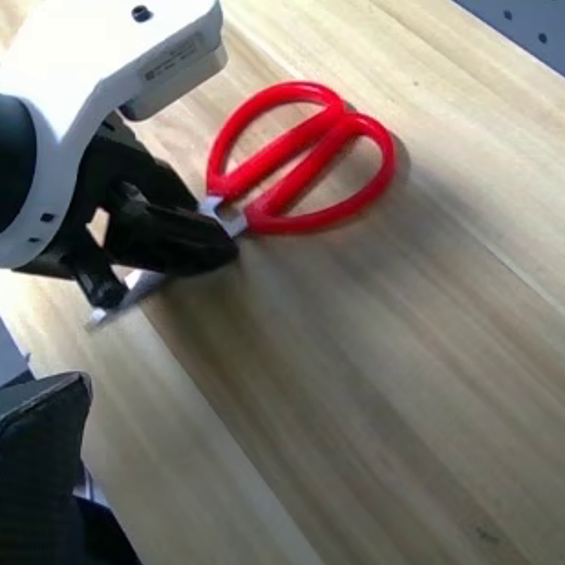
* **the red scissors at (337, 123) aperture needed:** 9.4 cm
